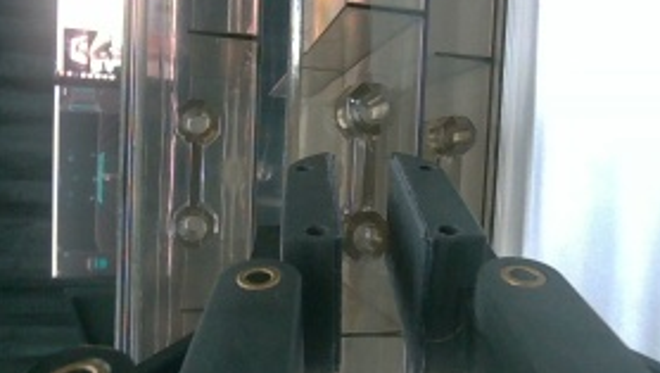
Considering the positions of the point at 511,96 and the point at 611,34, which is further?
the point at 511,96

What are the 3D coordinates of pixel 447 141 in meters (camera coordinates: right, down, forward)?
(0.032, -0.012, 0.139)

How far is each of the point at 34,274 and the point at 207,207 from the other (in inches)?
75.91

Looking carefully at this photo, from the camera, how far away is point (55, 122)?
59.18 inches

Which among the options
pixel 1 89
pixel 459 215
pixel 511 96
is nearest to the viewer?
pixel 459 215

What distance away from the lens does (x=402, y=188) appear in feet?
0.307

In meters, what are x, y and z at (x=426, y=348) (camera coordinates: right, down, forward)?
(0.016, 0.026, 0.083)

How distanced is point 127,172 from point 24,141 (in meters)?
1.927

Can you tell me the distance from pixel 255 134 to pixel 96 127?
5.081 feet

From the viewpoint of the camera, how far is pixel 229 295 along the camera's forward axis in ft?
0.221

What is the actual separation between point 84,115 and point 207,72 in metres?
1.567

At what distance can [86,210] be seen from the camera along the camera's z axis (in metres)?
1.475

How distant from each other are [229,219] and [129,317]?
3.3cm

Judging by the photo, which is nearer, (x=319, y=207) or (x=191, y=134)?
(x=319, y=207)

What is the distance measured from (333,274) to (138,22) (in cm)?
7.6

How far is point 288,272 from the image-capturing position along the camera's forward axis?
0.236 feet

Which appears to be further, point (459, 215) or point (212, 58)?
point (212, 58)

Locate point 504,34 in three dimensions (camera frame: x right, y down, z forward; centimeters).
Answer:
(5.0, -4.4, 15.0)

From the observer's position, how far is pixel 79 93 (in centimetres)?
152.3

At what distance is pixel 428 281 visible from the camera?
0.079m

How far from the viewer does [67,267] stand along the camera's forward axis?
1448 mm

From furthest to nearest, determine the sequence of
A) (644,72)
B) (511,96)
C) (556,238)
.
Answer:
(511,96), (556,238), (644,72)

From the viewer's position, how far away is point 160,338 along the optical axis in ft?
0.408
